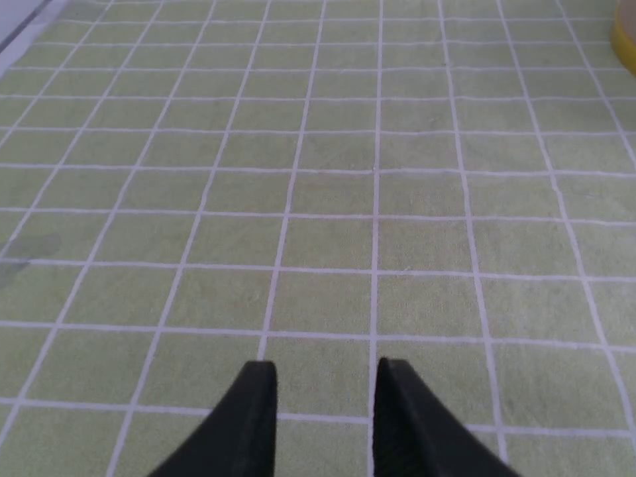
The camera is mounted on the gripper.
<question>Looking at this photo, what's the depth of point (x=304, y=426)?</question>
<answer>Approximately 0.228 m.</answer>
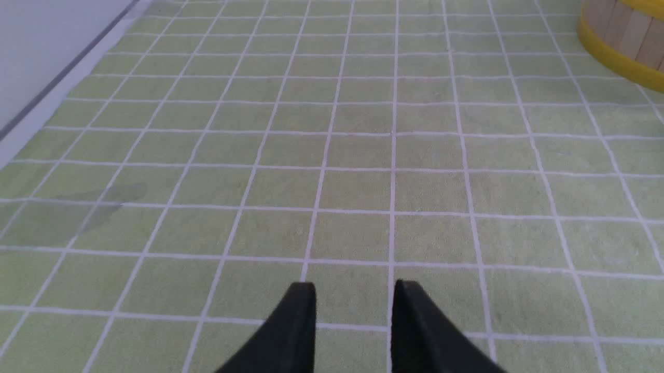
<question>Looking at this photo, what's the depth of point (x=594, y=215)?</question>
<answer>Approximately 0.274 m.</answer>
